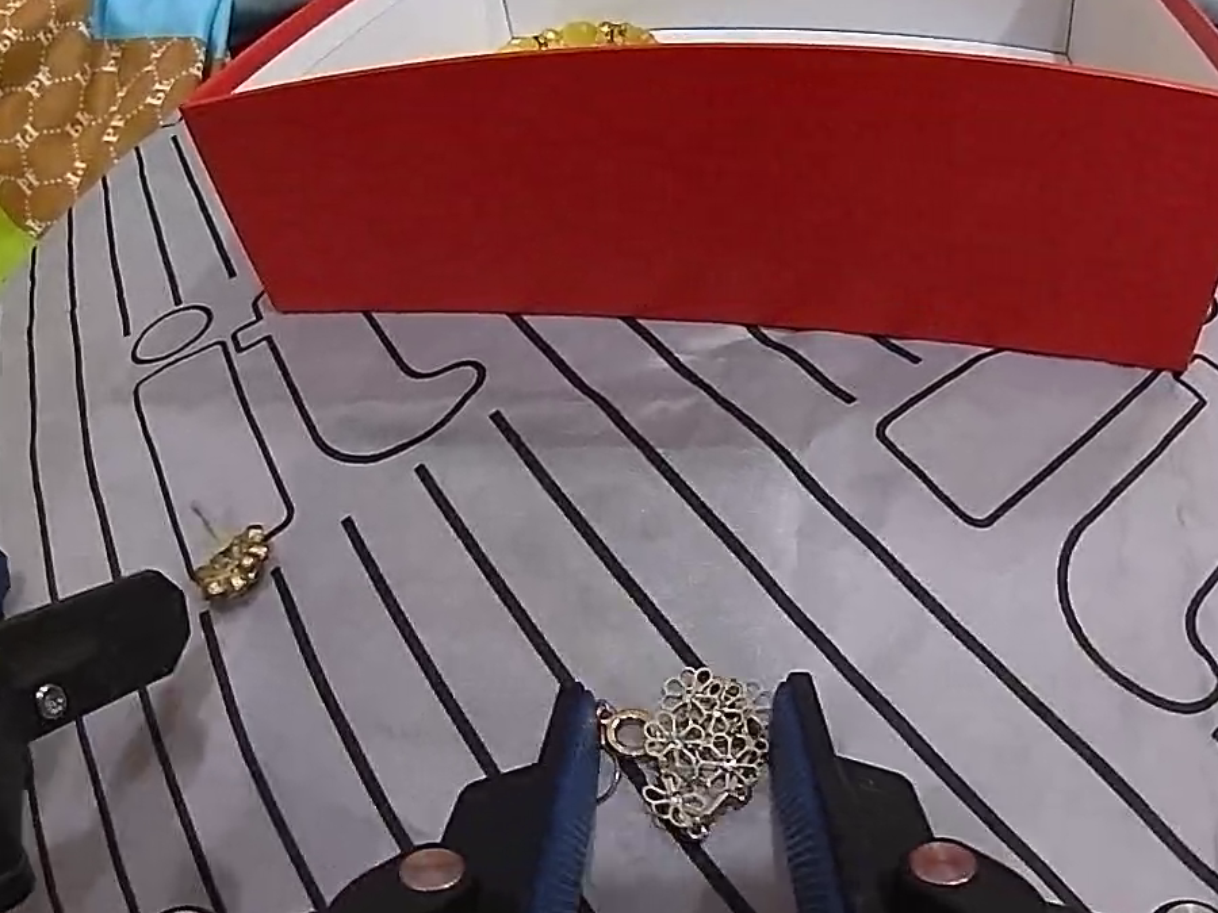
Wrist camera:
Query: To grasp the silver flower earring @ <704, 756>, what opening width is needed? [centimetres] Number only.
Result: 2.4
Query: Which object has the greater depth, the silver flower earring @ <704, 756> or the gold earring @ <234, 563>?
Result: gold earring
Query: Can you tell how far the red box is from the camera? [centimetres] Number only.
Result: 15.0
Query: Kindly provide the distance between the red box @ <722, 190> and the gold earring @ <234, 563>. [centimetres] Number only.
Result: 12.1
